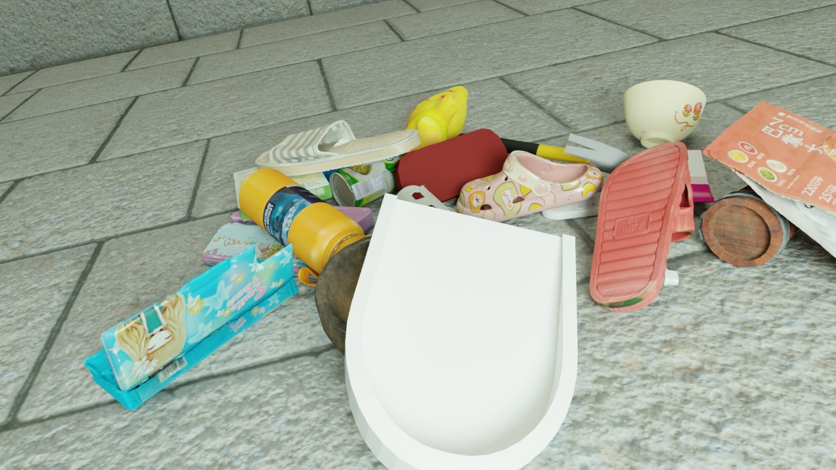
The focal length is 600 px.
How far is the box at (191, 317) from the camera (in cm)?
65.3
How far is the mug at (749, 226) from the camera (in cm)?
67.4
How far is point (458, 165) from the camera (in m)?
0.864
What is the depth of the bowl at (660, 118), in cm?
90.8
